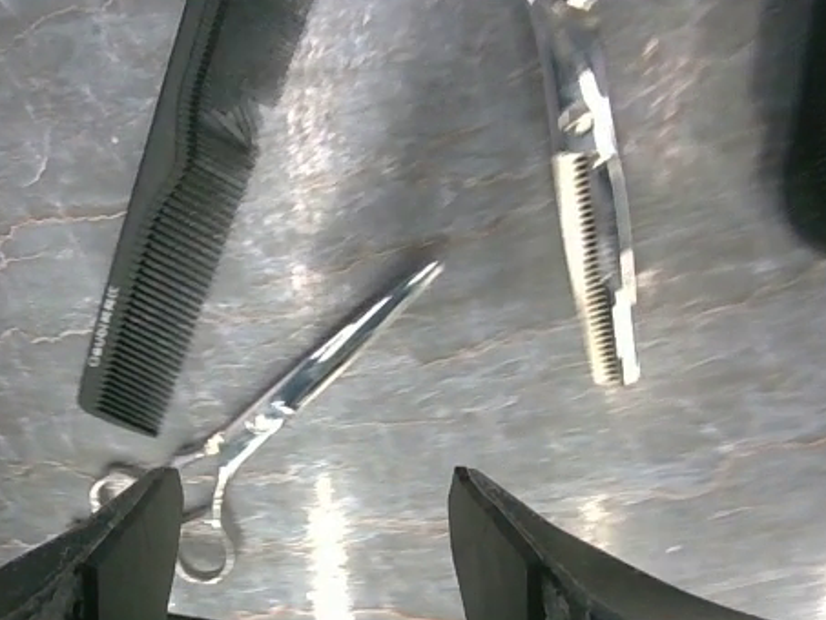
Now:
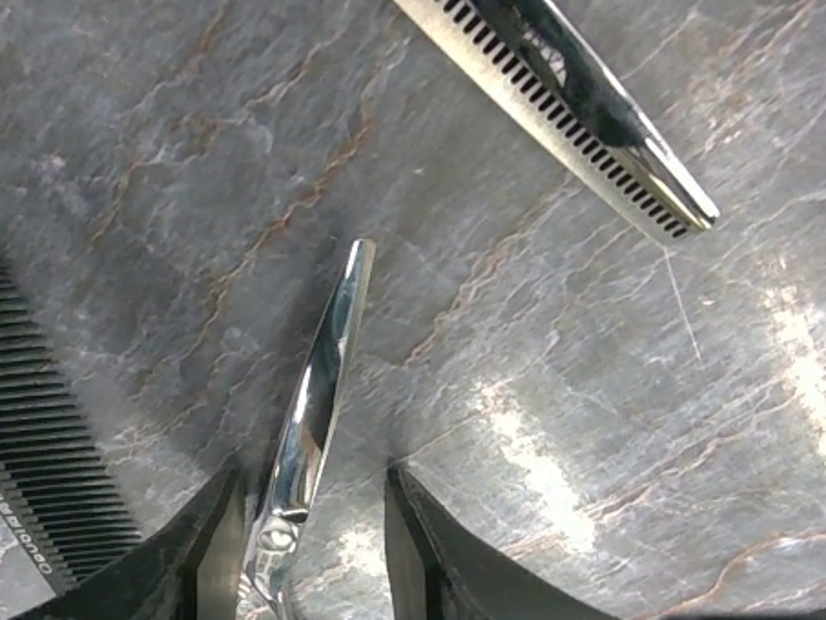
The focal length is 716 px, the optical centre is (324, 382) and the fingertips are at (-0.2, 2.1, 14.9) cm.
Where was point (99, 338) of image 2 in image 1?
[265, 240]
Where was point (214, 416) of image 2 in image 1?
[291, 328]
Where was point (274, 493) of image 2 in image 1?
[281, 390]
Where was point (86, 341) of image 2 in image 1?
[255, 238]
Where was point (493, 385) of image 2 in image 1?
[462, 408]
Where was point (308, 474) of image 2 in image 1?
[313, 391]
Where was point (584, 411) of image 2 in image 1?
[499, 454]
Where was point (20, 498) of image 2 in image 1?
[124, 305]
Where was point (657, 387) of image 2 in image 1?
[545, 463]
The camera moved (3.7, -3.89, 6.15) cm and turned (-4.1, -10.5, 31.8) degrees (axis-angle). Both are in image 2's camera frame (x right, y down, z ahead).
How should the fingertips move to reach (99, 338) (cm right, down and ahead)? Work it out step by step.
Match in image 1: (265, 240)
Lens distortion: small
Corrected for the turn = (265, 240) rotated by (4.1, 10.5, -31.8) degrees = (309, 207)
Parallax in x = 309 - 99 = 210 px
Pixels from centre = 309 - 324 = -15 px
Depth = (focal length * move right - pixels from centre * move ahead) / parallax = (716 * 3.7 - (-15) * 6.15) / 210 = (2649.2 - (-92.25)) / 210 = 2741.45 / 210 = 13.1 cm
Right of the camera = (x - centre x) * depth / focal length = (99 - 324) * 13.1 / 716 = -4.1 cm
Down from the camera = (y - centre y) * depth / focal length = (338 - 382) * 13.1 / 716 = -0.8 cm
Offset = (right, down, depth) - fingertips = (-4.1, -0.8, 13.1) - (-0.2, 2.1, 14.9) = (-3.9, -2.9, -1.8) cm
If I closed now, would that point be between the fingertips? no
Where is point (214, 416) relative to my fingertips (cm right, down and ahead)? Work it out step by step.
Match in image 1: (291, 328)
Lens distortion: small
Corrected for the turn = (291, 328) rotated by (4.1, 10.5, -31.8) degrees = (378, 268)
Parallax in x = 378 - 214 = 164 px
Pixels from centre = 378 - 324 = 54 px
Depth = (focal length * move right - pixels from centre * move ahead) / parallax = (716 * 3.7 - 54 * 6.15) / 164 = (2649.2 - 332.1) / 164 = 2317.1 / 164 = 14.1 cm
Right of the camera = (x - centre x) * depth / focal length = (214 - 324) * 14.1 / 716 = -2.2 cm
Down from the camera = (y - centre y) * depth / focal length = (416 - 382) * 14.1 / 716 = 0.7 cm
Offset = (right, down, depth) - fingertips = (-2.2, 0.7, 14.1) - (-0.2, 2.1, 14.9) = (-2.0, -1.4, -0.8) cm
If I closed now, would that point be between the fingertips? maybe
